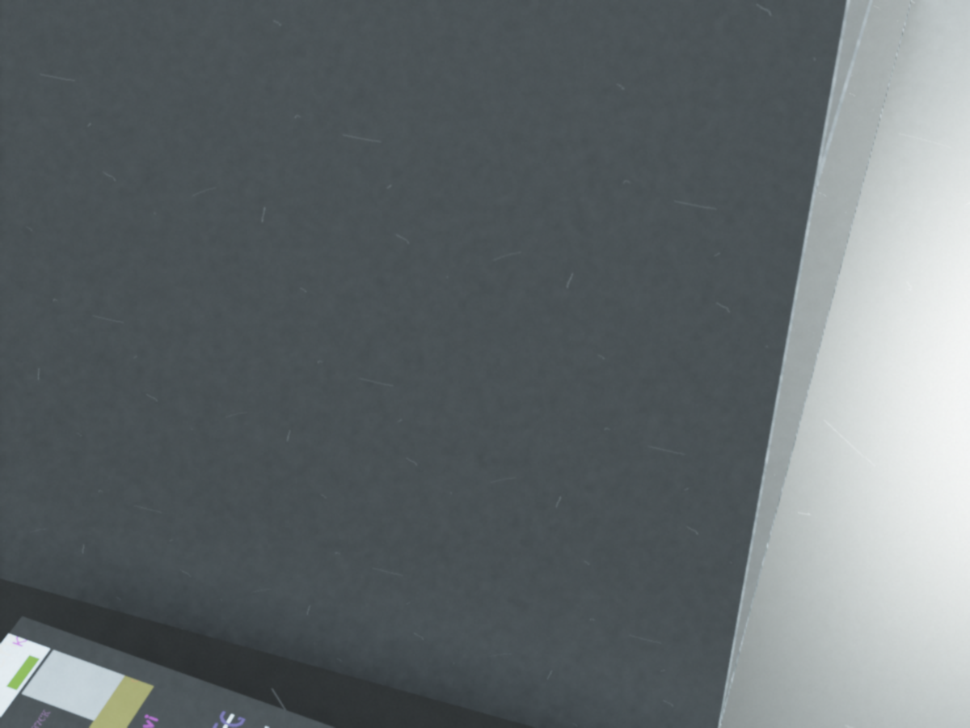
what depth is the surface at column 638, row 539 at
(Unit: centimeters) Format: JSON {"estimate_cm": 34.7}
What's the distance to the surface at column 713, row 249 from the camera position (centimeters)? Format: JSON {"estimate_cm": 28.9}
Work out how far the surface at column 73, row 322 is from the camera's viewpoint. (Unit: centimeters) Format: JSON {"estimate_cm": 35.8}
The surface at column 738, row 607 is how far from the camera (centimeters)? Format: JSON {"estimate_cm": 35.1}
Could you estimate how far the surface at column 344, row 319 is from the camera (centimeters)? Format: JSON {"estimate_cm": 33.1}
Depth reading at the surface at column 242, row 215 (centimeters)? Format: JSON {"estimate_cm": 32.0}
